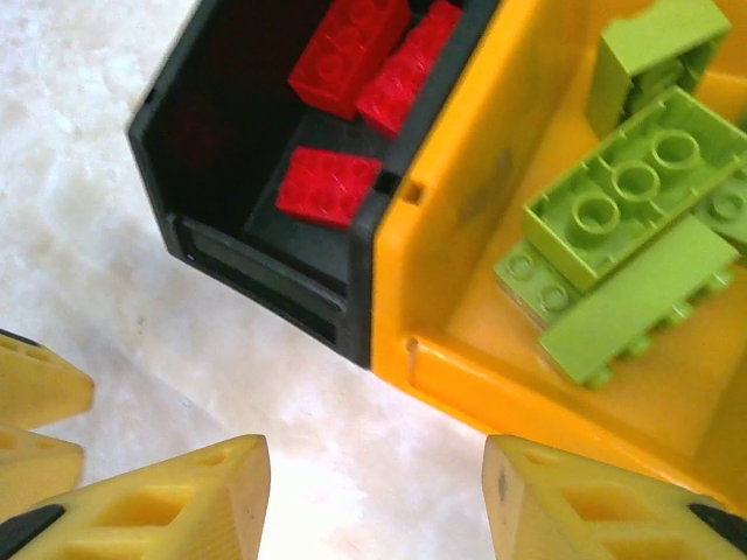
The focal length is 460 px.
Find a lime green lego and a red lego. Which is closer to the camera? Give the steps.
Lime green lego: pixel (651, 169), depth ≈ 14.0 cm
Red lego: pixel (325, 186), depth ≈ 21.0 cm
Compare the depths: 14.0 < 21.0
Closer to the camera: lime green lego
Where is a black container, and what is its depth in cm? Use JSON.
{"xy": [218, 125], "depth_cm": 20.5}
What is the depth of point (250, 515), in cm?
8.1
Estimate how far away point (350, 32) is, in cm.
22.3
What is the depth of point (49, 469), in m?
0.146
